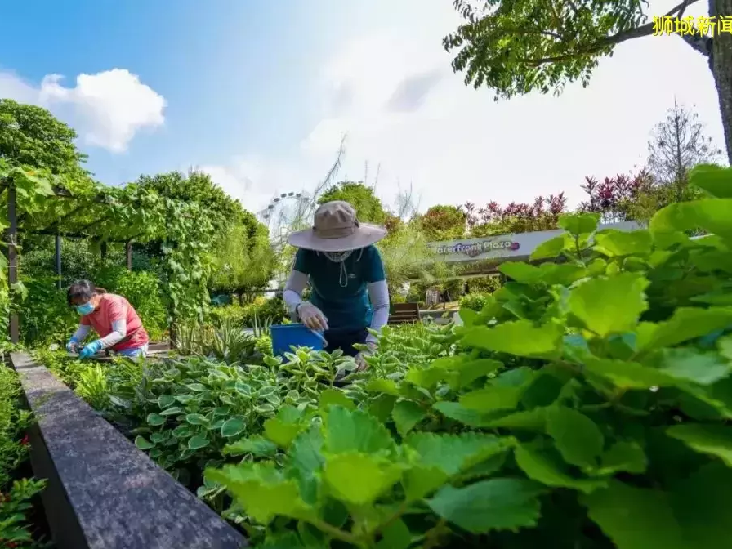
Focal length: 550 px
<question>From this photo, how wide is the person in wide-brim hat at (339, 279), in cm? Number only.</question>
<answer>48.5</answer>
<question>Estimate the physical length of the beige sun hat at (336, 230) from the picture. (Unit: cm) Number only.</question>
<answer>44.2</answer>
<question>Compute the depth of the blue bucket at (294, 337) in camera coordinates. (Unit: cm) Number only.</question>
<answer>222.8</answer>
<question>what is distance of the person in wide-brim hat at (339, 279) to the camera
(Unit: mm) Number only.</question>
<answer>2630</answer>
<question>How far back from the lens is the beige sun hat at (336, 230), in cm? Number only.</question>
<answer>257.0</answer>
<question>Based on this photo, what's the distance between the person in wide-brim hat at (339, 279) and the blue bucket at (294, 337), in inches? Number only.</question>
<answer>20.3</answer>
